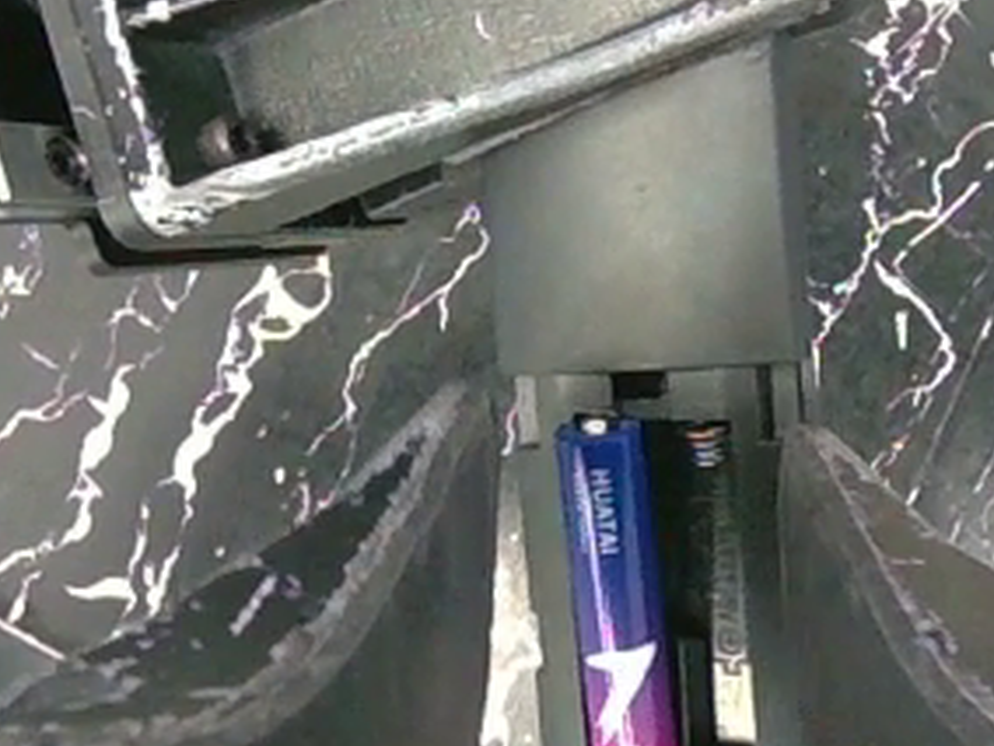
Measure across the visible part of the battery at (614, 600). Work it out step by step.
True size ~ 1.0 cm
Opposite edges: (576, 605), (663, 595)
Size in the image = sqrt((663 - 576)**2 + (605 - 595)**2) = 88 px
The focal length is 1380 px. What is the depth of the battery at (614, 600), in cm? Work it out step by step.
Distance from the camera = focal length * true size / size in the image = 1380 * 1.0 / 88 = 15.7 cm
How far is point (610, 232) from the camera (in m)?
0.160
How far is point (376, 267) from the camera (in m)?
0.441
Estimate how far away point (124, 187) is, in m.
0.153
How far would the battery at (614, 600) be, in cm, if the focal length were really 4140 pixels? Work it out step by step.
Distance from the camera = focal length * true size / size in the image = 4140 * 1.0 / 88 = 47.0 cm
